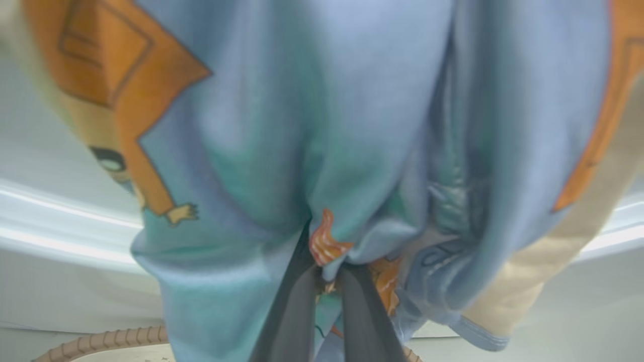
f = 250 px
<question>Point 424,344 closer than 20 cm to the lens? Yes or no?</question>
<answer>no</answer>
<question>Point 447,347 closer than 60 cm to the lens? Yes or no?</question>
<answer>yes</answer>
